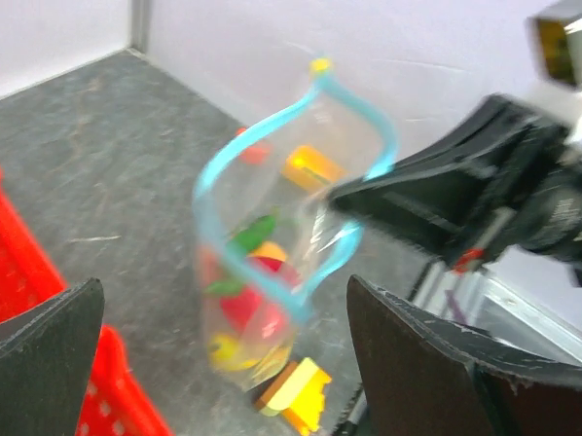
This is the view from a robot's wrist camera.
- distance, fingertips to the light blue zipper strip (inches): 4.5
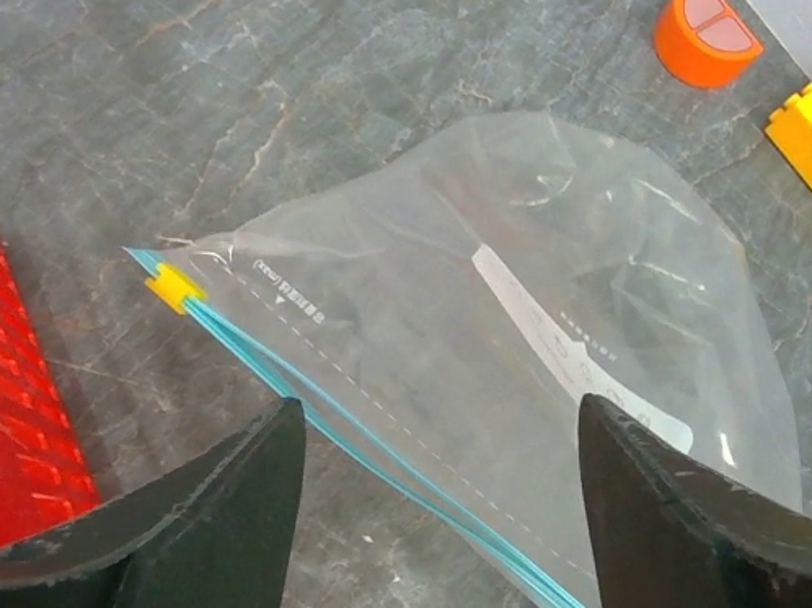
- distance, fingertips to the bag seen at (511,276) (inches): 9.7
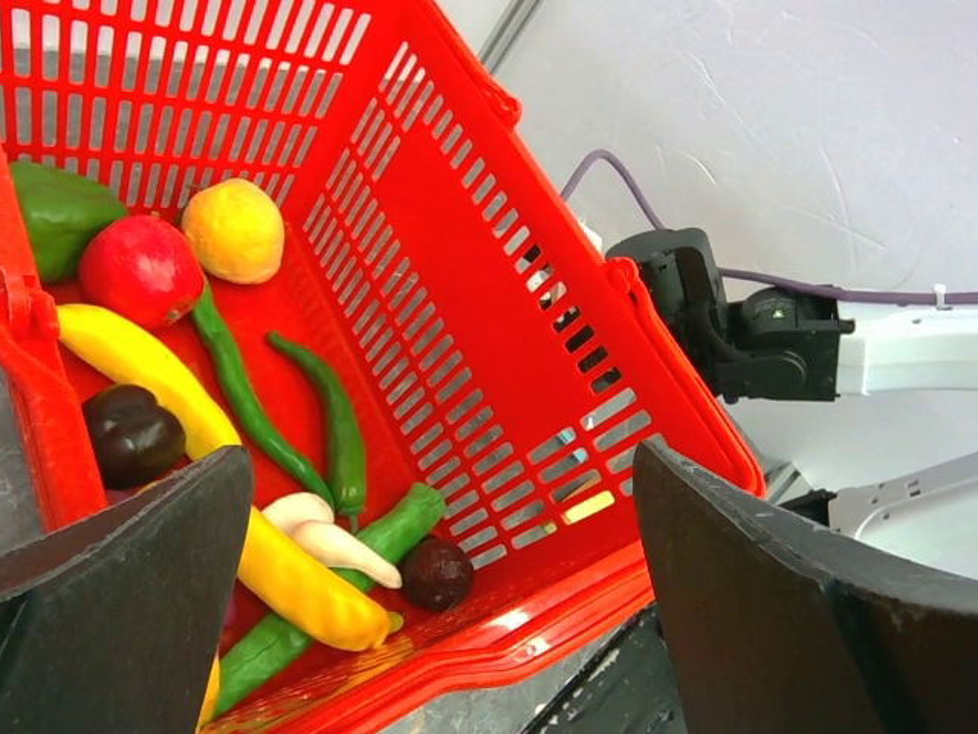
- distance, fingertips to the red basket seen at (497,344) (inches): 12.1
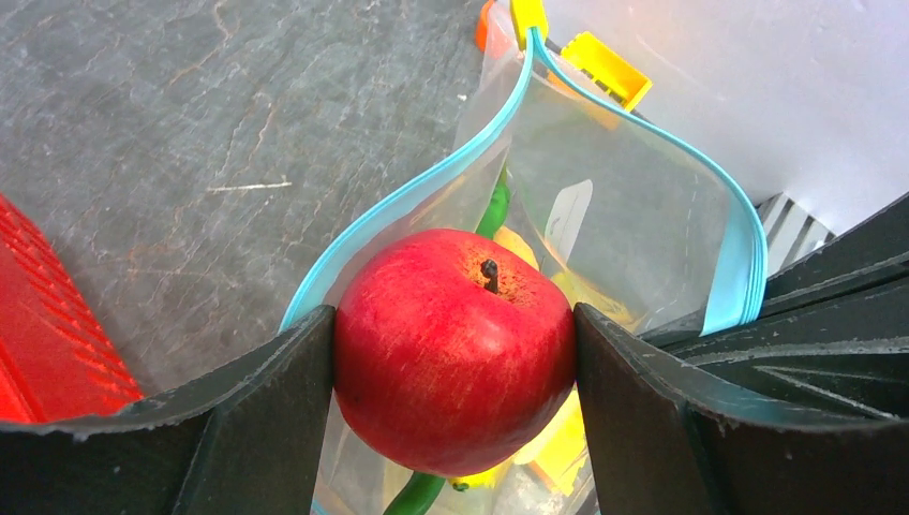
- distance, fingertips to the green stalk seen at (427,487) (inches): 2.4
